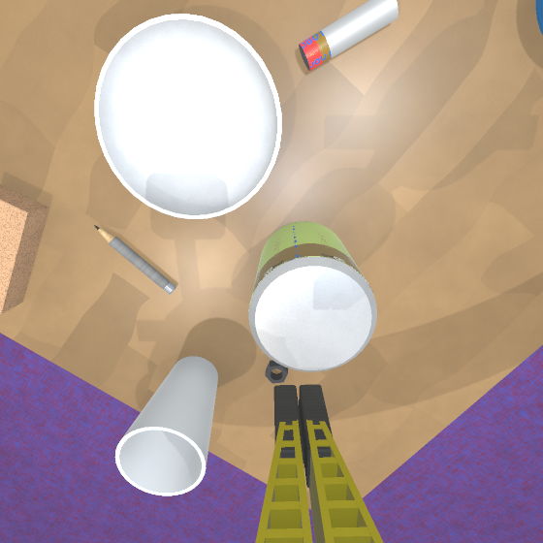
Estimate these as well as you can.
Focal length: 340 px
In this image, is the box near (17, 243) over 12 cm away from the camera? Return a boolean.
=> True
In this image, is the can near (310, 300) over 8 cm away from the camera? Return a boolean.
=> True
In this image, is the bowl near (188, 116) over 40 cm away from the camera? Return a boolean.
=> False
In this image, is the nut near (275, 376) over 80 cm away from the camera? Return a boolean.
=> False
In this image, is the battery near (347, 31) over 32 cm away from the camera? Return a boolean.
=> False
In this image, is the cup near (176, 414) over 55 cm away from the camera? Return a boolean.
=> False
